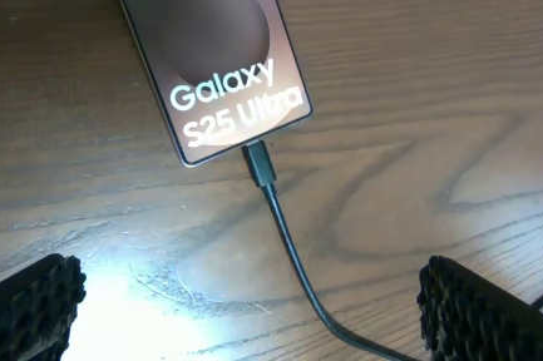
Looking down the gripper's axis, the fingertips are behind the phone @ column 205, row 24 by 13.3 cm.
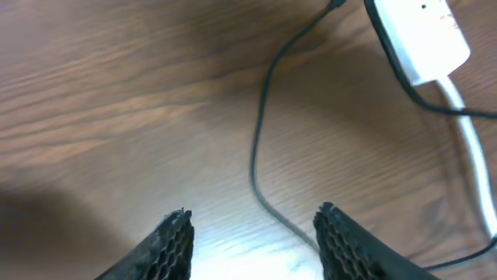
Looking down the gripper's axis, the fingertips are behind the white lead @ column 478, row 162 by 16.0 cm.
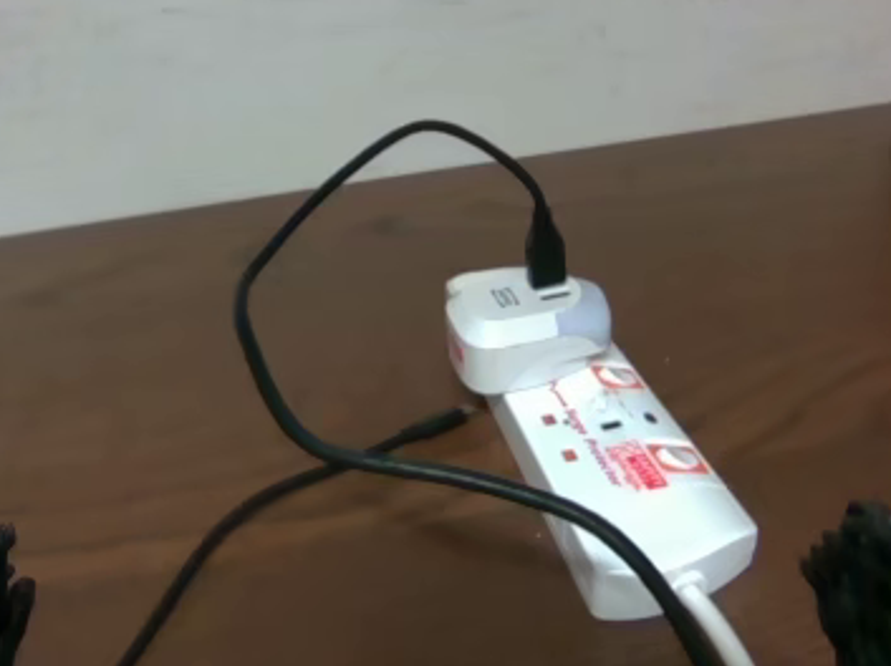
Looking down the gripper's axis, the fingertips are behind the white adapter @ column 518, row 319 by 23.3 cm.
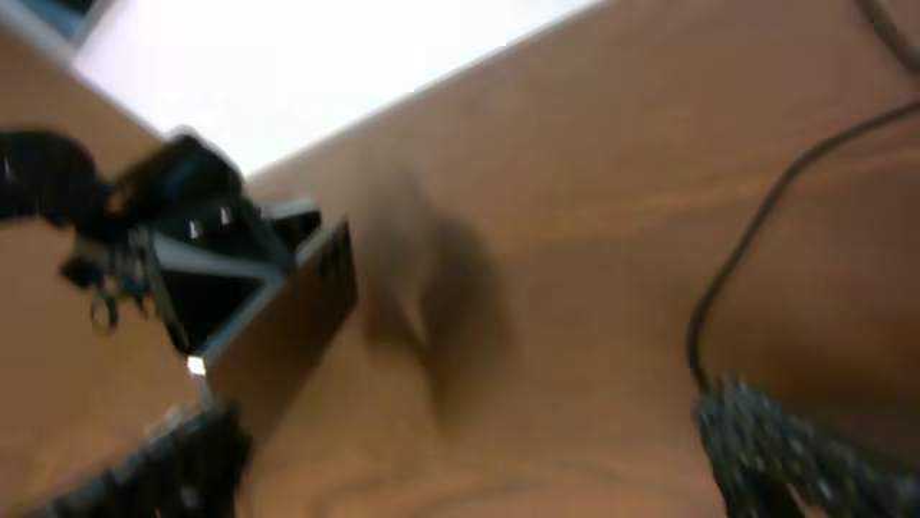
Looking down the gripper's axis, the fingertips are behind the phone @ column 282, row 324 by 15.4 cm.
